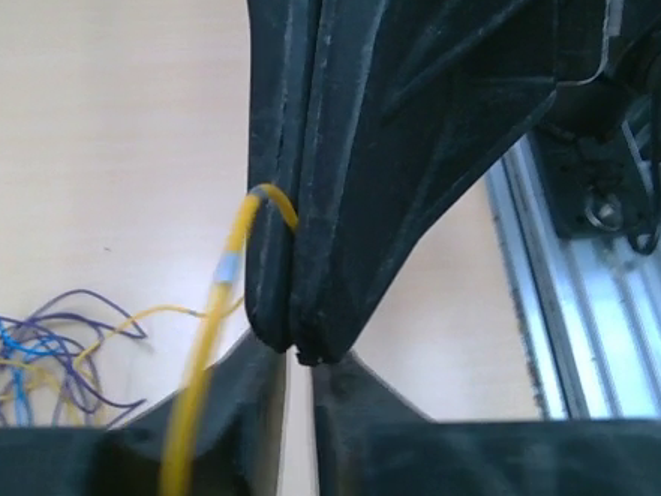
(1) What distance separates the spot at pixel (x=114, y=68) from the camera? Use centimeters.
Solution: Somewhere near 43.3 centimeters.
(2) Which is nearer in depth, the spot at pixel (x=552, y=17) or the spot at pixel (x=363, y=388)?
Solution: the spot at pixel (x=363, y=388)
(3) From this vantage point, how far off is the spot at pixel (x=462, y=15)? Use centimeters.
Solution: I'd estimate 10.6 centimeters.
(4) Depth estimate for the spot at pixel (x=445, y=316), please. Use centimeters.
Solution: The spot at pixel (x=445, y=316) sits about 36.0 centimeters away.
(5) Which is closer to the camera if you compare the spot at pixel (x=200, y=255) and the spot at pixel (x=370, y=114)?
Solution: Going with the spot at pixel (x=370, y=114).
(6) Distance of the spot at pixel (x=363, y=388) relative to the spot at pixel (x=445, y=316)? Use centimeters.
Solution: Approximately 27.6 centimeters.
